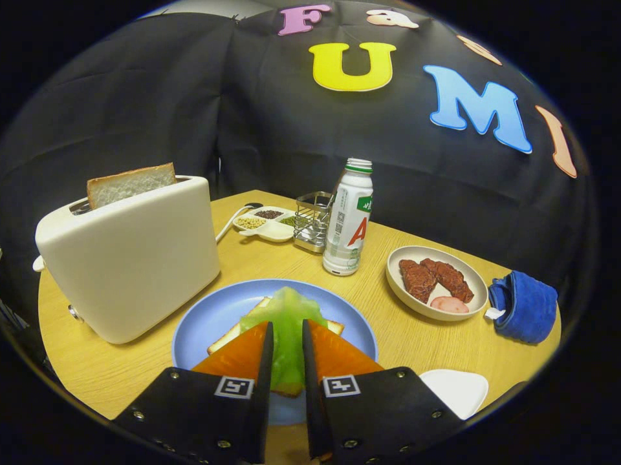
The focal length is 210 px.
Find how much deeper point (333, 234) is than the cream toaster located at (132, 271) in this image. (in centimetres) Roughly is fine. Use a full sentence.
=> The offset in depth of point (333, 234) relative to the cream toaster located at (132, 271) is 18 centimetres.
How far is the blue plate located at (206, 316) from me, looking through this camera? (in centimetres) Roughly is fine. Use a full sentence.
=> Seen from the camera, the blue plate located at (206, 316) lies at a depth of 20 centimetres.
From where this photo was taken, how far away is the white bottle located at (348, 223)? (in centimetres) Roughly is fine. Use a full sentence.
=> The distance between the lens and the white bottle located at (348, 223) is 30 centimetres.
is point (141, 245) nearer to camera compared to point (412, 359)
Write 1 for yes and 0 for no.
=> 1
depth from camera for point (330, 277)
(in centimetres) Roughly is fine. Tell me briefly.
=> Looking through the camera, point (330, 277) is about 34 centimetres away.
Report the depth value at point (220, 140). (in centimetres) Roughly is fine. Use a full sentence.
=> Relative to the camera, point (220, 140) sits at a depth of 83 centimetres.
